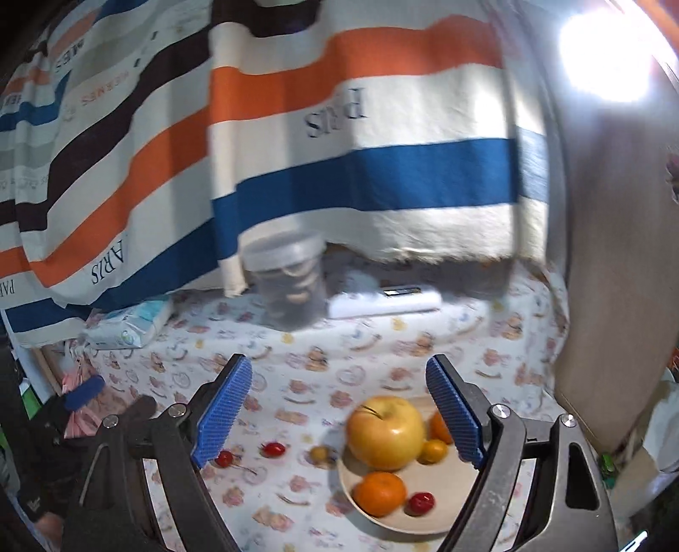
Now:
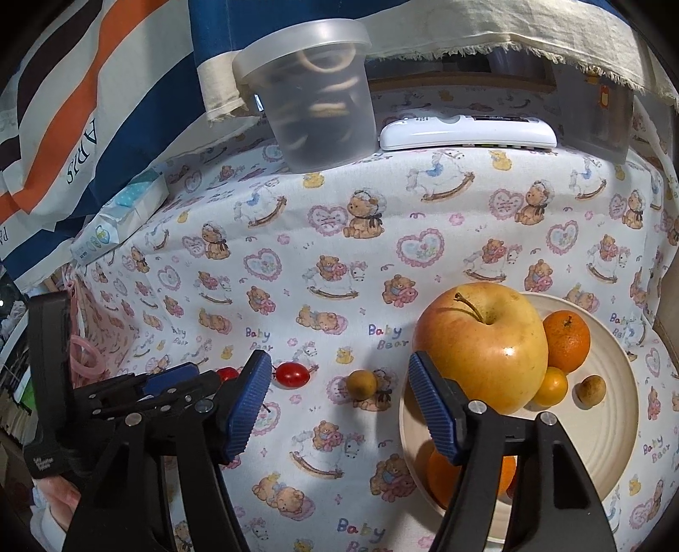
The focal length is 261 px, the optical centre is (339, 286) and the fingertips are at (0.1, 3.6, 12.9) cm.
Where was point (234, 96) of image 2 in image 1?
[242, 282]
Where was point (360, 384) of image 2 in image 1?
[317, 454]
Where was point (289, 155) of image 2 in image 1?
[273, 319]
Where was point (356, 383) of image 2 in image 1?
[314, 453]
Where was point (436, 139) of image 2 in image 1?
[360, 311]
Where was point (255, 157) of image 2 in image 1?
[244, 301]
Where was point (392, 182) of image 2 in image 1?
[332, 342]
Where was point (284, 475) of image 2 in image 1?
[273, 507]
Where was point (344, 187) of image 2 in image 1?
[305, 343]
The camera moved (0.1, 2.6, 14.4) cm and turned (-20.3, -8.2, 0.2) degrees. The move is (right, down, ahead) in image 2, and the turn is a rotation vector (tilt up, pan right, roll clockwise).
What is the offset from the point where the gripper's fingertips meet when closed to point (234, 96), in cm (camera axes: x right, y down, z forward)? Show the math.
In image 1: (242, 282)
Lens distortion: too large to triangulate
Depth ~ 13.1 cm
Right of the camera ~ -7.2 cm
Down from the camera ~ -12.9 cm
Offset = (right, down, depth) - fingertips = (-7.2, -12.9, 13.1) - (0.1, 3.6, 12.9) = (-7.3, -16.5, 0.2) cm
Between the fingers? no
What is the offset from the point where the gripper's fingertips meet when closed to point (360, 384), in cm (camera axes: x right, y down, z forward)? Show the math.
In image 1: (317, 454)
Lens distortion: too large to triangulate
Depth ~ 18.0 cm
Right of the camera ~ 1.5 cm
Down from the camera ~ 7.2 cm
Offset = (right, down, depth) - fingertips = (1.5, 7.2, 18.0) - (0.1, 3.6, 12.9) = (1.4, 3.6, 5.1) cm
Between the fingers? no
